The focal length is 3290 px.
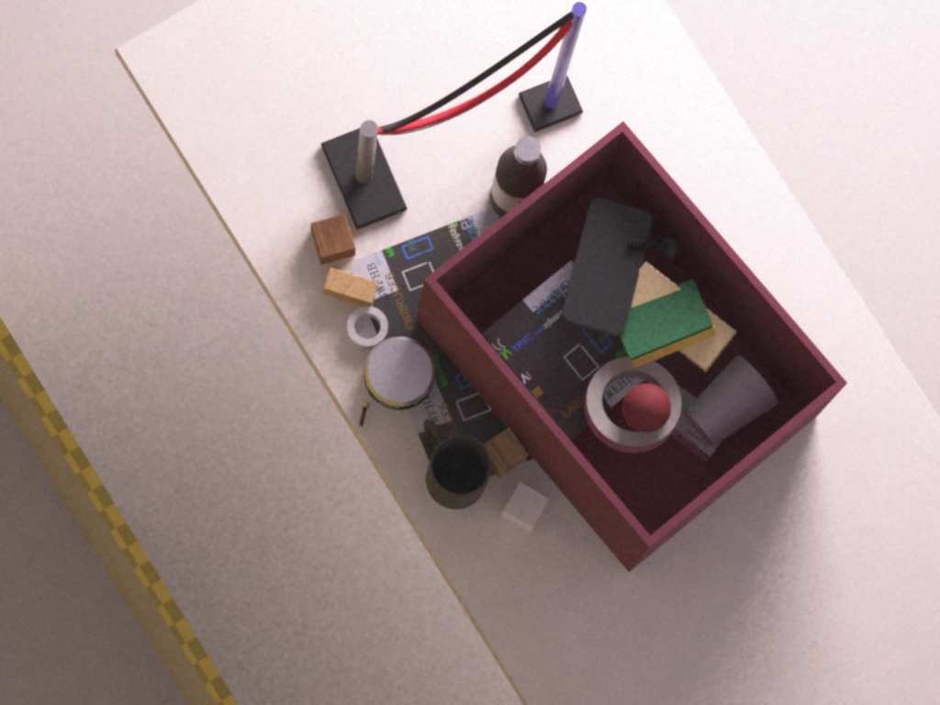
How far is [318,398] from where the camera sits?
4601 millimetres

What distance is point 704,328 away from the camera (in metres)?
3.810

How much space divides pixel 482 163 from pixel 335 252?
8.69 inches

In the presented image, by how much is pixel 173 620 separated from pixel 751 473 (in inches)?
31.46

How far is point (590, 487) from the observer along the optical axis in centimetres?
378.0

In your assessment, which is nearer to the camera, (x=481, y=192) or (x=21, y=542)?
(x=481, y=192)

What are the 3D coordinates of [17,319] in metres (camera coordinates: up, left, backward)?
(0.046, 0.632, -4.598)

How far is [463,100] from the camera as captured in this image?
13.267ft

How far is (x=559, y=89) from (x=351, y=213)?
0.295m

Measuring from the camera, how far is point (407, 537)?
456.9cm

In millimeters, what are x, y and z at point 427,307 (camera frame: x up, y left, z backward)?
(52, 50, -3877)

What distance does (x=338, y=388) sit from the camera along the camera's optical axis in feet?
13.005

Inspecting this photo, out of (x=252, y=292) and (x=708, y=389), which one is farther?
(x=252, y=292)

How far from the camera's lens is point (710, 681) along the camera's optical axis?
3.921 m

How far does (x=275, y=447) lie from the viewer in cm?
458.3

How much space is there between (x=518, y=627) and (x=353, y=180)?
0.578 m

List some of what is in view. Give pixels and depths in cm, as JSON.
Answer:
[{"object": "phone", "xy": [606, 267], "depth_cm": 384.0}]
